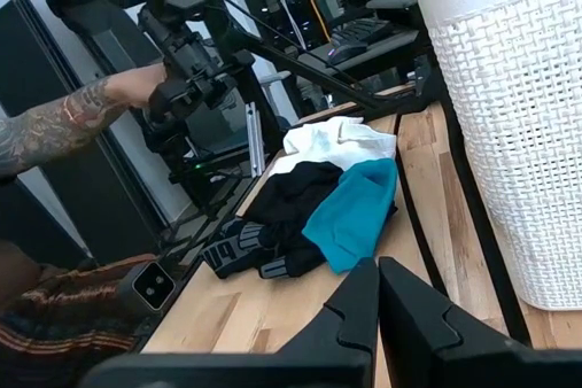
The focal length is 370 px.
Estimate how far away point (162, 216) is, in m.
2.573
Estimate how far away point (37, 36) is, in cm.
204.3
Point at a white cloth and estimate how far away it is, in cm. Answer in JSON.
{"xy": [340, 141], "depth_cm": 55.4}
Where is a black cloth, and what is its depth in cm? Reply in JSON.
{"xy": [263, 245], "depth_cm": 39.3}
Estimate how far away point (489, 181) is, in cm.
19.8
